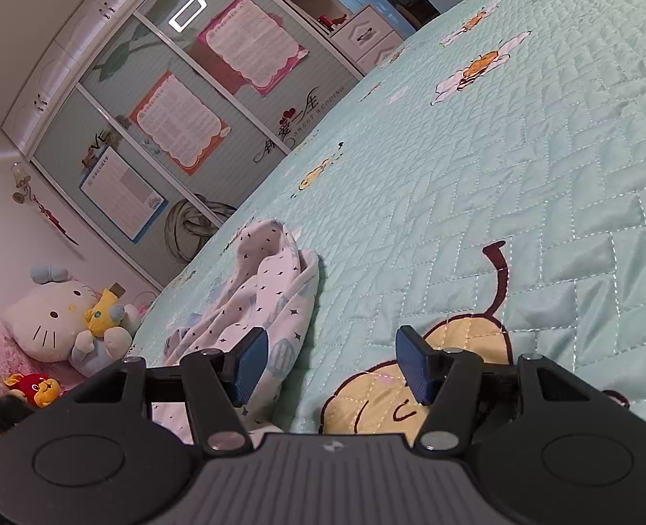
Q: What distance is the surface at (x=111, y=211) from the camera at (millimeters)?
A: It's about 2293 mm away.
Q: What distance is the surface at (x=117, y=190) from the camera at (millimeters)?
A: It's about 2250 mm away.
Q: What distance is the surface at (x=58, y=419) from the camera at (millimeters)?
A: It's about 49 mm away.
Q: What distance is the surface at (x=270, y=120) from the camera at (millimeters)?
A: It's about 2202 mm away.
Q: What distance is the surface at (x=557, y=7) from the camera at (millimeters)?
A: It's about 275 mm away.
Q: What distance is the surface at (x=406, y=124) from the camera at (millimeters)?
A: It's about 406 mm away.
